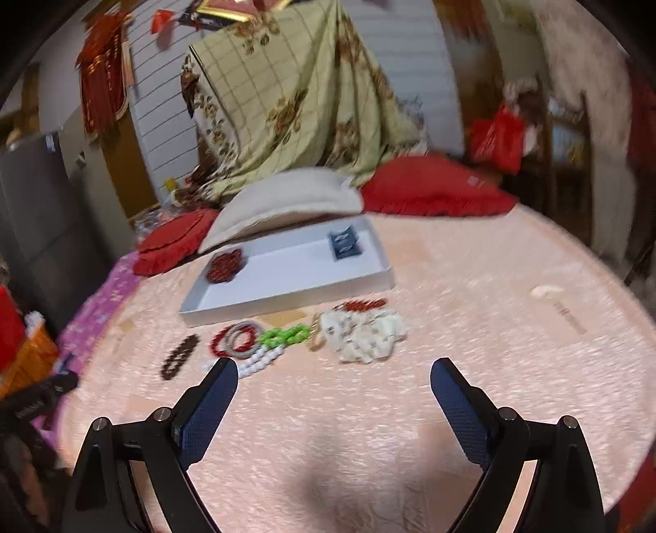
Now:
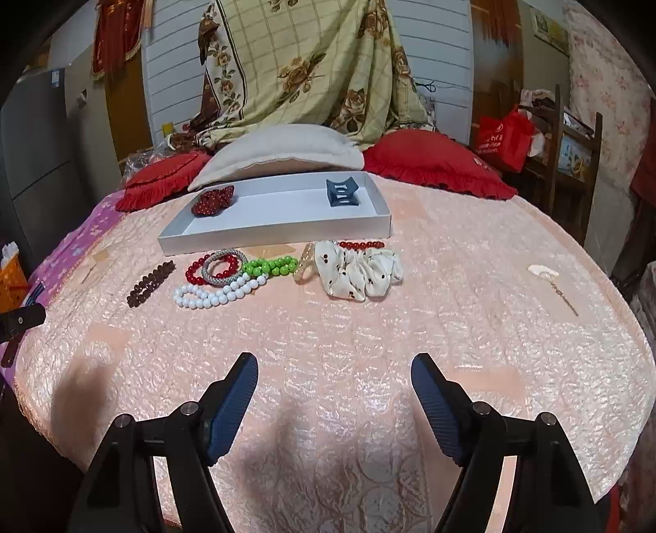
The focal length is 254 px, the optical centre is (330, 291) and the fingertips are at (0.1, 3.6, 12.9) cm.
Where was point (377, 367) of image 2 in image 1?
[384, 425]
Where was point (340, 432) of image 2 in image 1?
[355, 481]
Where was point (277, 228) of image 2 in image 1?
[287, 297]
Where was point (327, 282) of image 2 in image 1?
[336, 350]
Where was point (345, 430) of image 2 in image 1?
[358, 480]
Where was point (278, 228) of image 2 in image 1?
[288, 296]
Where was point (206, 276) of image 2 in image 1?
[229, 350]
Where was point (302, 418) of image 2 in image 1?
[323, 472]
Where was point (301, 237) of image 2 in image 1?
[311, 300]
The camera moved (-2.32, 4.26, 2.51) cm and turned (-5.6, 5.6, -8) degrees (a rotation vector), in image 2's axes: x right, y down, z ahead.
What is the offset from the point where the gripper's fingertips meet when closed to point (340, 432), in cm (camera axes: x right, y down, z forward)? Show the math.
Same point in image 1: (355, 481)
Lens distortion: noticeable, but triangulation still works here
Corrected for the turn = (355, 481) rotated by (5.6, -5.6, 8) degrees = (306, 445)
Disparity in x = 306 − 340 = -34 px
Pixels from centre = 306 − 330 = -24 px
Depth = (focal length × move right − pixels from centre × move ahead) / disparity = (254 × (-2.32) − (-24) × 2.51) / (-34) = (-589.28 − (-60.24)) / (-34) = -529.04 / (-34) = 15.6 cm
Right of the camera ≈ 0.7 cm
Down from the camera ≈ 9.8 cm
Offset = (right, down, depth) − fingertips = (0.7, 9.8, 15.6) − (0.1, 3.6, 12.9) = (0.6, 6.2, 2.7) cm
Between the fingers? no
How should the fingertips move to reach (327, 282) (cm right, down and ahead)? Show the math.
Same point in image 1: (336, 350)
Lens distortion: small
Corrected for the turn = (336, 350) rotated by (5.6, -5.6, 8) degrees = (305, 323)
Disparity in y = 323 − 282 = 41 px
Pixels from centre = 323 − 291 = 32 px
Depth = (focal length × move down − pixels from centre × move ahead) / disparity = (254 × 4.26 − 32 × 2.51) / 41 = (1082.04 − 80.32) / 41 = 1001.72 / 41 = 24.4 cm
Right of the camera = (x − centre x) × depth / focal length = (327 − 330) × 24.4 / 254 = -0.3 cm
Down from the camera = (y − centre y) × depth / focal length = (282 − 291) × 24.4 / 254 = -0.9 cm
Offset = (right, down, depth) − fingertips = (-0.3, -0.9, 24.4) − (0.1, 3.6, 12.9) = (-0.4, -4.5, 11.5) cm
Between the fingers? no
